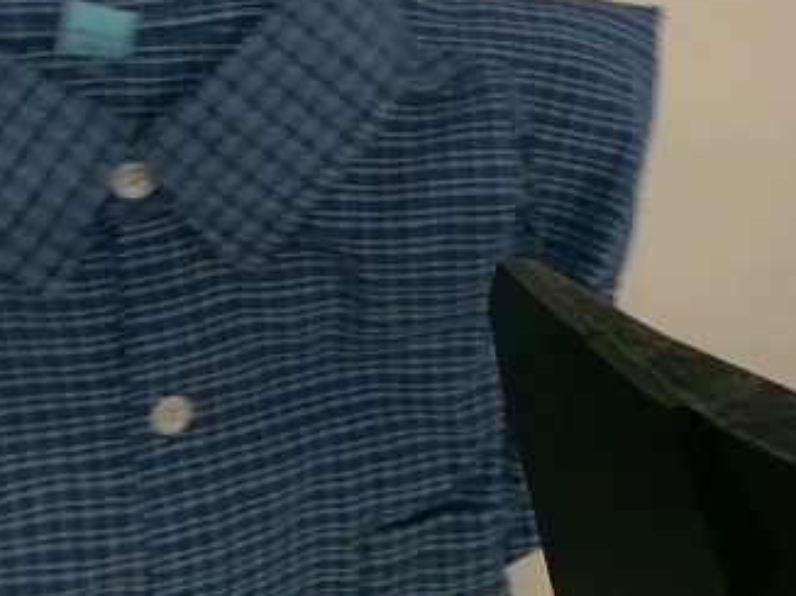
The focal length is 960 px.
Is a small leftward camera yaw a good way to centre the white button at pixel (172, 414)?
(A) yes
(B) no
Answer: (A)
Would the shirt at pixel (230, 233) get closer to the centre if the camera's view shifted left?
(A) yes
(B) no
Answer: (A)
